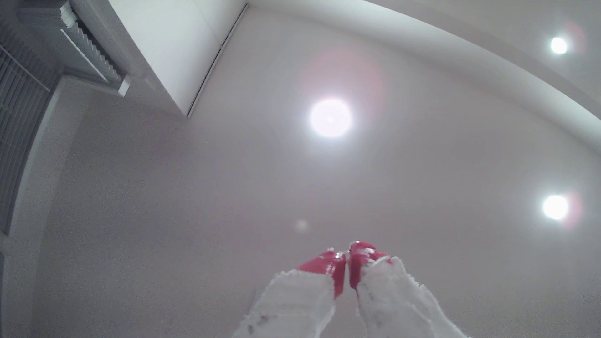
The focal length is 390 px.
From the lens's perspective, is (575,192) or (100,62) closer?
(100,62)

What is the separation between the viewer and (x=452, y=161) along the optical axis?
0.38 m

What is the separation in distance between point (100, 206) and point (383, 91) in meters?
0.32

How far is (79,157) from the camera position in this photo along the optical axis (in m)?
0.34

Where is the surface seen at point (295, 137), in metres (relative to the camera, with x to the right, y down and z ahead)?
(-0.019, -0.037, 0.368)

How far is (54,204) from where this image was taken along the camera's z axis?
326 millimetres

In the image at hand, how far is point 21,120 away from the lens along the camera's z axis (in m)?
0.26

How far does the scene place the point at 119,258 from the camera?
12.74 inches

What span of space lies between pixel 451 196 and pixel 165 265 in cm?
28.5

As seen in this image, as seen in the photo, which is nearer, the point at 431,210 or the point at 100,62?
the point at 100,62

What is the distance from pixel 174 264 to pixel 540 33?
0.50m

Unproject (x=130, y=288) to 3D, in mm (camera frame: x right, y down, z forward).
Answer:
(-178, 108, 318)

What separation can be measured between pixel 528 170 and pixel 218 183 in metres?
0.34

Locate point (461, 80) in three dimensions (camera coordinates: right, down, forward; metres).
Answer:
(0.167, -0.110, 0.403)

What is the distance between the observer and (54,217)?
12.69 inches

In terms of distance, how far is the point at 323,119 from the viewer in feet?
1.23

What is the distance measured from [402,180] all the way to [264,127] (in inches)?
5.60

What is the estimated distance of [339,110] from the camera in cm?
37.9

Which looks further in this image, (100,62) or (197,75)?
(197,75)

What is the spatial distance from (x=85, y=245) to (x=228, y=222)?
15.9 cm

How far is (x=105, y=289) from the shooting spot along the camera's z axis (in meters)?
0.31
